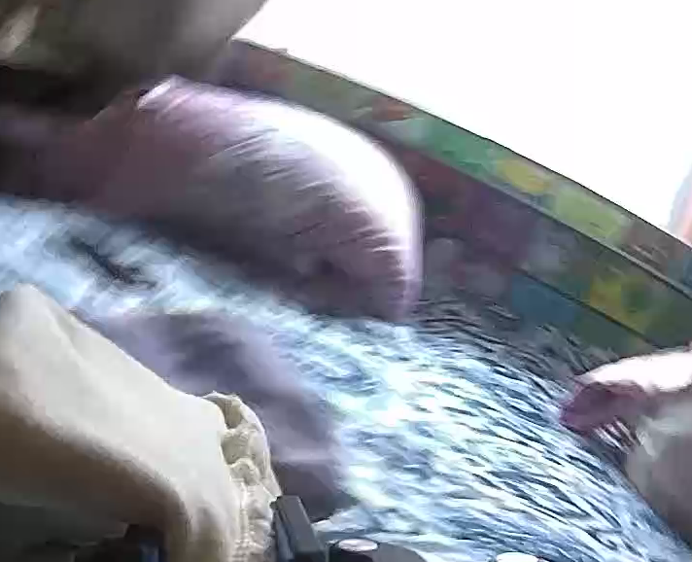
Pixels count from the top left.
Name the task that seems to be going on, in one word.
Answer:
Tidying
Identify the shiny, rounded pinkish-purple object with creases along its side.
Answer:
It looks like a cushion
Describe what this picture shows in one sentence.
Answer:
A blurry, tilted view shows a shiny pinkish-purple cushion-like object on a blue and white patterned surface, with cream fabric in the foreground and a multicoloured patchwork panel behind.
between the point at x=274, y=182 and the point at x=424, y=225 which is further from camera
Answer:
The point at x=424, y=225
